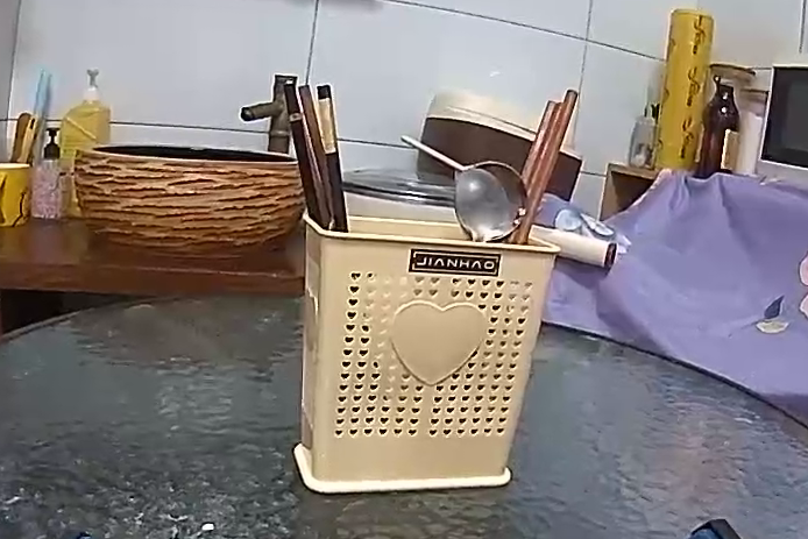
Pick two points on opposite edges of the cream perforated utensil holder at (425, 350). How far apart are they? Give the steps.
Real size ≈ 13.8 cm
Edge pixels: (303, 353), (530, 362)
Size in pixels = √((530 − 303)² + (362 − 353)²) = 227 px
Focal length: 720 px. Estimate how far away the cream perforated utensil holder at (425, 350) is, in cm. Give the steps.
Distance from the camera = focal length × real size / size in pixels = 720 × 13.8 / 227 = 43.8 cm
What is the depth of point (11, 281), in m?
0.881
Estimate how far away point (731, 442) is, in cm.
56.8
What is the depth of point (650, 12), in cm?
147.6
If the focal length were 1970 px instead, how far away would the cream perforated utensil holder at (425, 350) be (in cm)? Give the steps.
Distance from the camera = focal length × real size / size in pixels = 1970 × 13.8 / 227 = 119.8 cm
